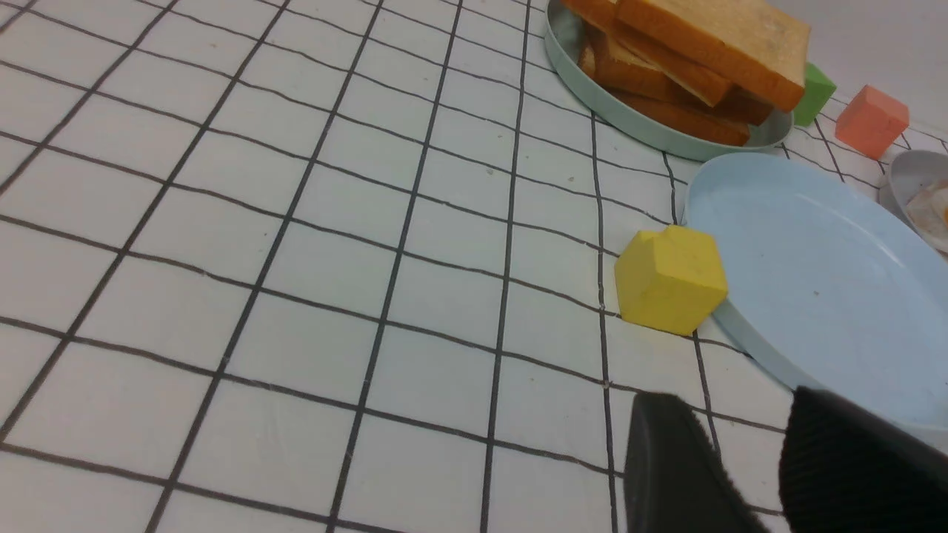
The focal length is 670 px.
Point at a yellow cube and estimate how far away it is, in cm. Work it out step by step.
Location: (670, 280)
Edge pixels: (617, 290), (724, 273)
Size in pixels = sqrt((724 - 617)^2 + (290 - 273)^2) = 108 px
Physical size: about 4.7 cm
Distance = focal length * physical size / size in pixels = 670 * 4.7 / 108 = 29.2 cm
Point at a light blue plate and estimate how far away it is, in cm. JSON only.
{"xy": [814, 260], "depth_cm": 38.6}
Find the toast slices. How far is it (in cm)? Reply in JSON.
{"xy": [710, 45], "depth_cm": 37.7}
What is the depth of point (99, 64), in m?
0.303
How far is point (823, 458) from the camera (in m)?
0.103
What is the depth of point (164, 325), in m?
0.229
